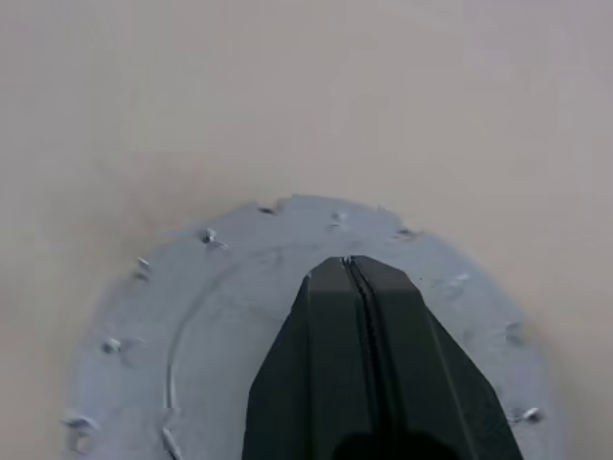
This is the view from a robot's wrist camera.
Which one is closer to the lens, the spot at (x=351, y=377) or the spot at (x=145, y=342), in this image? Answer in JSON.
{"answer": "spot at (x=351, y=377)"}

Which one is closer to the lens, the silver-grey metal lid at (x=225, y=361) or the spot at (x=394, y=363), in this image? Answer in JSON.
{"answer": "spot at (x=394, y=363)"}

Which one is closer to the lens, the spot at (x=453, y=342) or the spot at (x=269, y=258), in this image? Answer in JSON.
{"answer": "spot at (x=453, y=342)"}

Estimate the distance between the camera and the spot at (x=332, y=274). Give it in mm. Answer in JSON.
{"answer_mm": 83}

